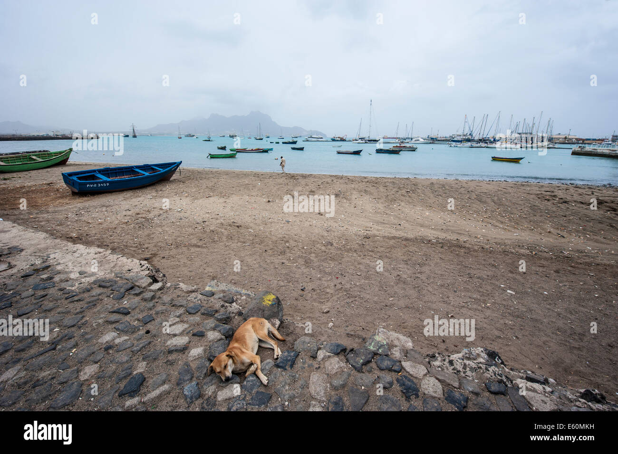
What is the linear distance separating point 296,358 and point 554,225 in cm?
1361

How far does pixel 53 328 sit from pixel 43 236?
5.59 m

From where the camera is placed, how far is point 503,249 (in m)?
8.38

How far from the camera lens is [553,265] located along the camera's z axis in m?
7.37

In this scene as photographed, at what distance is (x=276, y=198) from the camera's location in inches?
542

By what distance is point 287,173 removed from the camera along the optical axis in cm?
2220

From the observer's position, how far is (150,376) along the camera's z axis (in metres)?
3.27

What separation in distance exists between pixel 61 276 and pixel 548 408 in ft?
28.9

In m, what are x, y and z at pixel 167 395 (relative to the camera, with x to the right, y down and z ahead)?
(-1.72, 2.04, 3.03)

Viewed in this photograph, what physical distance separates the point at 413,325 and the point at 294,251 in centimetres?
405

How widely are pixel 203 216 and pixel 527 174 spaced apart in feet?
134

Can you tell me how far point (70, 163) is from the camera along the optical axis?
1063 inches

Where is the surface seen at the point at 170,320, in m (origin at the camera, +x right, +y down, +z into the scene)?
(-2.42, 1.63, 4.36)

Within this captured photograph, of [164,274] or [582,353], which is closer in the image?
[582,353]

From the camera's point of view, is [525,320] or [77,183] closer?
[525,320]

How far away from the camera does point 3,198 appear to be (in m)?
12.6

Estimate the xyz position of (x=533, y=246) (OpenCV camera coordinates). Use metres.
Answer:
(7.83, 0.70, 8.72)

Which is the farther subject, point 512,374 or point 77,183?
point 77,183

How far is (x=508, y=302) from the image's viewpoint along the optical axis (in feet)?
18.4

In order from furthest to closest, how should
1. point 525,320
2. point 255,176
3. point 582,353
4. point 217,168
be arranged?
point 217,168, point 255,176, point 525,320, point 582,353

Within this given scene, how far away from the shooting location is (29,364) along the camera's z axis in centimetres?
342

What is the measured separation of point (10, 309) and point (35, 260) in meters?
2.21

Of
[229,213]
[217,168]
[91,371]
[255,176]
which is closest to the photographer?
[91,371]
